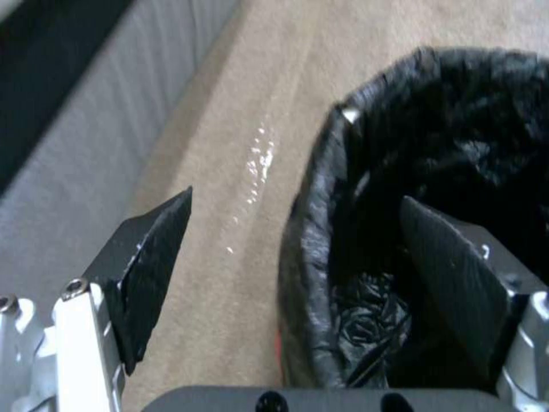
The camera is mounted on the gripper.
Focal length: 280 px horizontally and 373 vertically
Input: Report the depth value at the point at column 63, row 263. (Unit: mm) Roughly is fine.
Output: ~316 mm
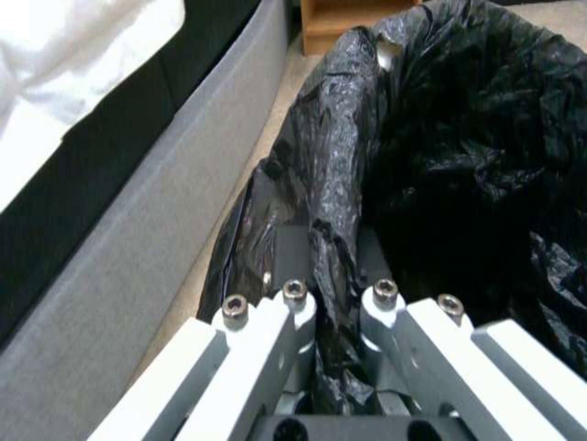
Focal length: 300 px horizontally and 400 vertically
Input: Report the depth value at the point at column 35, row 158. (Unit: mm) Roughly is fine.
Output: ~254 mm
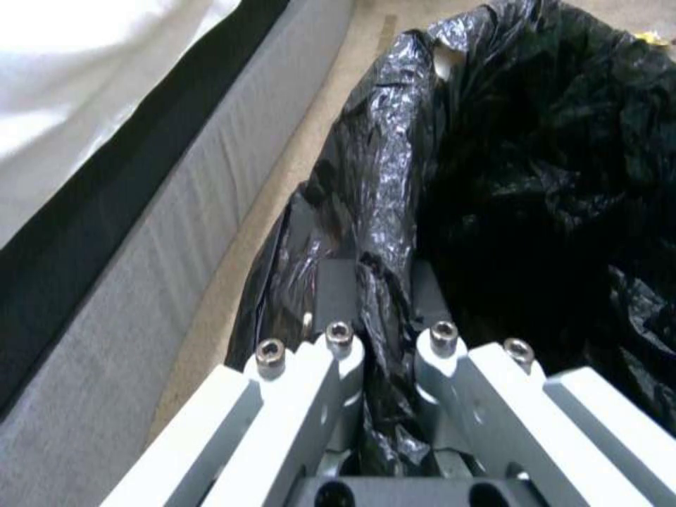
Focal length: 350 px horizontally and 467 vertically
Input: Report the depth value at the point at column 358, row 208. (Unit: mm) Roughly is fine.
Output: ~121 mm
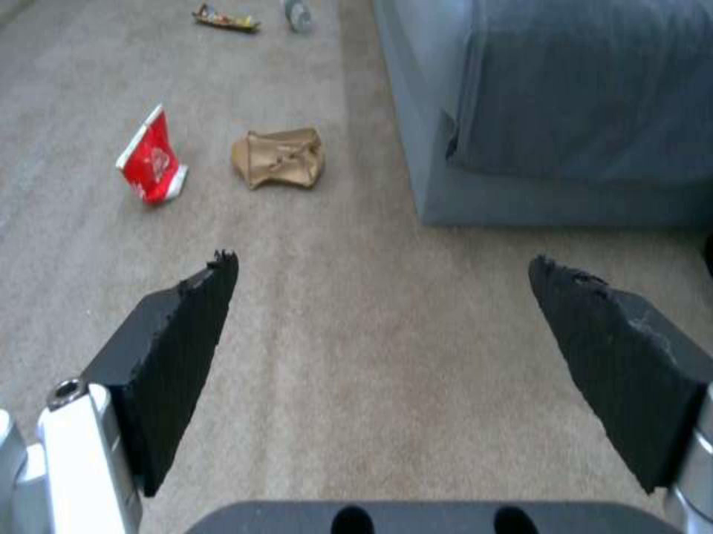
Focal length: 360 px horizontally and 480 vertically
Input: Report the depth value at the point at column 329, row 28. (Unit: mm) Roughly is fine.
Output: ~1132 mm
